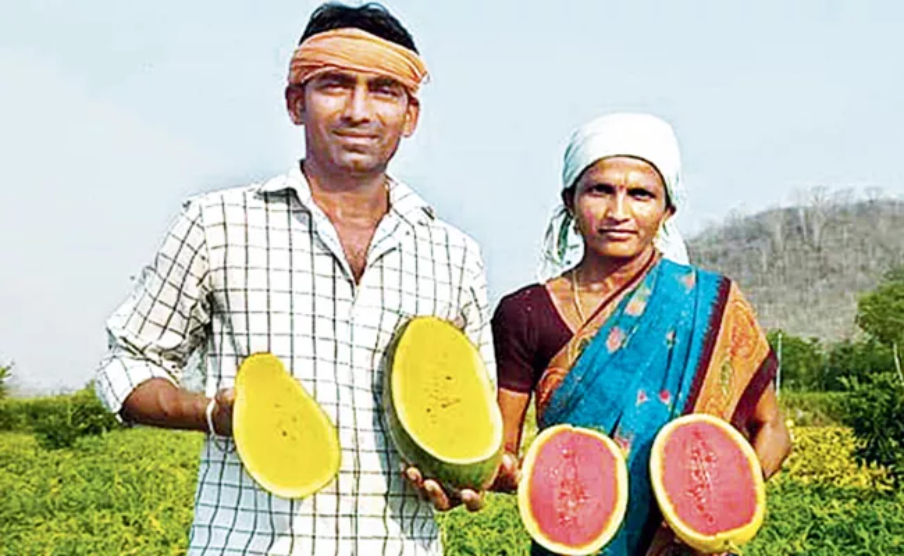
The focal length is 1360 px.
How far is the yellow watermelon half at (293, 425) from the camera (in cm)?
217.8
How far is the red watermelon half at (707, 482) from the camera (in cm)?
268.8
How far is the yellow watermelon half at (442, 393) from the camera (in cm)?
235.4
